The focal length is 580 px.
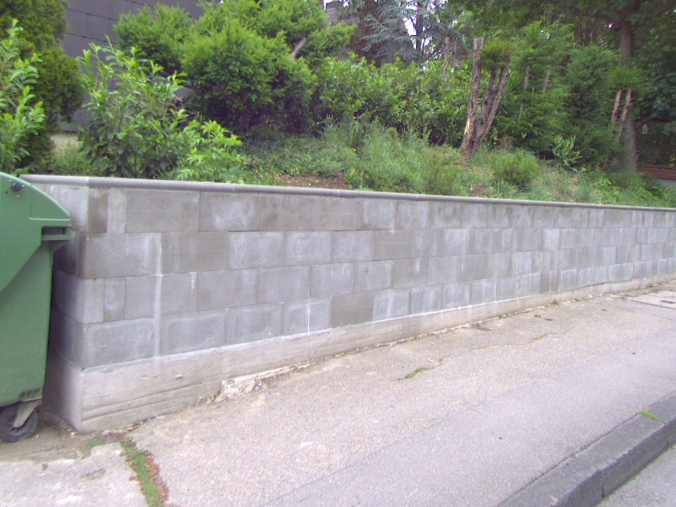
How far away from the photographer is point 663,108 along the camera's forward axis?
1788 centimetres

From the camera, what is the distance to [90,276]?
325 centimetres

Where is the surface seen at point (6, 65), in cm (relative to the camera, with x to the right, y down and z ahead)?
(-256, -139, 424)

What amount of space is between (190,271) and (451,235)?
2.88 meters

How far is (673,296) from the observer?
8501 millimetres

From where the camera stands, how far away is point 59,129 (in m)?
4.93

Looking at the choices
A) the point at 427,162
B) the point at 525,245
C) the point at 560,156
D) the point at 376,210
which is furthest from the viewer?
the point at 560,156

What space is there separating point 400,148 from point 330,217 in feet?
16.0

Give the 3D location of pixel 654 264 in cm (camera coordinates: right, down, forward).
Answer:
(501, 14, 971)

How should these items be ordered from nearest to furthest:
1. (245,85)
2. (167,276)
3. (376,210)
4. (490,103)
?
(167,276)
(376,210)
(245,85)
(490,103)

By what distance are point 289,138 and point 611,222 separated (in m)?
4.58

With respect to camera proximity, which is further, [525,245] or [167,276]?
[525,245]

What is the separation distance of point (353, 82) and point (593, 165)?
696cm

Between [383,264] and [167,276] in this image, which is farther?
[383,264]

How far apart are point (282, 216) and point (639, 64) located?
1729 cm

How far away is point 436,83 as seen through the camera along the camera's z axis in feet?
38.8

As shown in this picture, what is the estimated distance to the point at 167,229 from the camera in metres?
3.56

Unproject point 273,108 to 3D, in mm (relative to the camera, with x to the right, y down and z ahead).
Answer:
(-839, -1812, 7414)

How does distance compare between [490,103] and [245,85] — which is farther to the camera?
[490,103]

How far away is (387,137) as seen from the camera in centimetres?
962

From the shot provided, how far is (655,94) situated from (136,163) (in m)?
16.8

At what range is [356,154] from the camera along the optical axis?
7.79 metres

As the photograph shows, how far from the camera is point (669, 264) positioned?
1012cm
